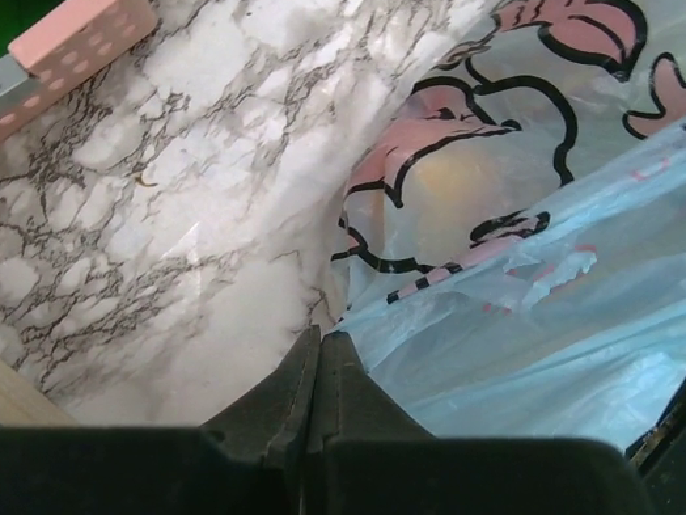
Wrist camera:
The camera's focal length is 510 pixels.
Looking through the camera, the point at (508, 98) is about 0.212 m away.
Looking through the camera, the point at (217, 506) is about 0.042 m away.
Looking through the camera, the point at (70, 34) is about 0.199 m away.
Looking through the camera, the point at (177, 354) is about 0.294 m away.
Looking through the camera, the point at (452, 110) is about 0.232 m away.
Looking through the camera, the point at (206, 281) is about 0.294 m away.
